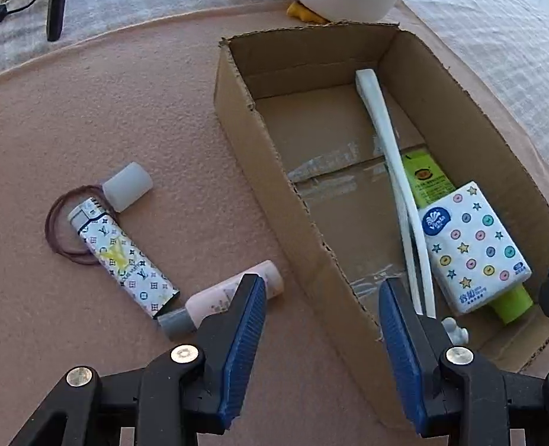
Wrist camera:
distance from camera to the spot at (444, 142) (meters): 0.27
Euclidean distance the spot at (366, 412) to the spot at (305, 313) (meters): 0.07
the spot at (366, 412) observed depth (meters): 0.19
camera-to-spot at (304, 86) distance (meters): 0.28
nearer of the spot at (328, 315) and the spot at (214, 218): spot at (328, 315)
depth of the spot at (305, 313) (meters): 0.21
